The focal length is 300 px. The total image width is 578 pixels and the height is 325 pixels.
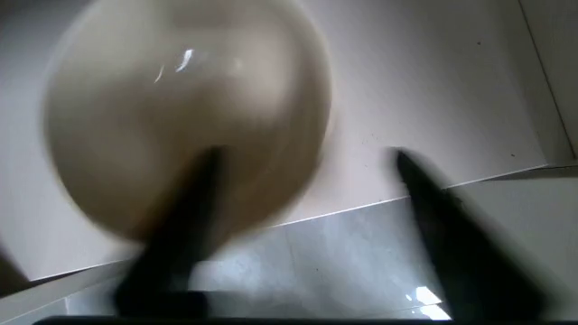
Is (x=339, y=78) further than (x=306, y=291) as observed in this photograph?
No

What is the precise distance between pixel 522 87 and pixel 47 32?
38.0 cm

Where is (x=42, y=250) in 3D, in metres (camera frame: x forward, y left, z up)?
(0.245, 0.201, -0.072)

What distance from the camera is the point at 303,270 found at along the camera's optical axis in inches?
23.85

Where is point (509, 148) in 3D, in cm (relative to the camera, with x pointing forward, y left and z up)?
(18.9, -14.4, 1.0)

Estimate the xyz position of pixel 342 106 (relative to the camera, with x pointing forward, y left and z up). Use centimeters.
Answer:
(21.3, -4.0, 4.1)

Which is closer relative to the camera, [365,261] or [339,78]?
[339,78]

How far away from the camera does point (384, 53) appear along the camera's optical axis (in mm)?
219

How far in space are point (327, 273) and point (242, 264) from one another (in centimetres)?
17.9

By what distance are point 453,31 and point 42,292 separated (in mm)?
371

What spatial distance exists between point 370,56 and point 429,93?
0.164ft

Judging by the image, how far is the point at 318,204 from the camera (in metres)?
0.205

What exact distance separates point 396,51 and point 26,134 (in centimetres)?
31.9

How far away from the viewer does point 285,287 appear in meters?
0.608

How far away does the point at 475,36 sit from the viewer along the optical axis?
8.14 inches

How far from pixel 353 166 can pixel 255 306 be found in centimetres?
51.7

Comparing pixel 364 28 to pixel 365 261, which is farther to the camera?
pixel 365 261

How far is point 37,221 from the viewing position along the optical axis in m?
0.250

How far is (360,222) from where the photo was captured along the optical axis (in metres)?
0.595

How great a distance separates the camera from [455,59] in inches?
8.15

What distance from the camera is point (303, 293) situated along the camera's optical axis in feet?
1.968
